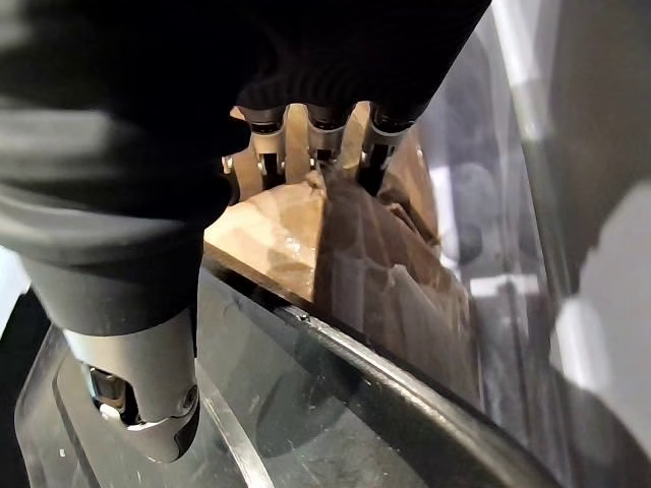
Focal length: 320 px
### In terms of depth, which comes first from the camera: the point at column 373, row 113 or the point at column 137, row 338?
The point at column 137, row 338

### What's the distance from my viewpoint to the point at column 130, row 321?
2.5 inches

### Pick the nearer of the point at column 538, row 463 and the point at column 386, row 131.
The point at column 538, row 463

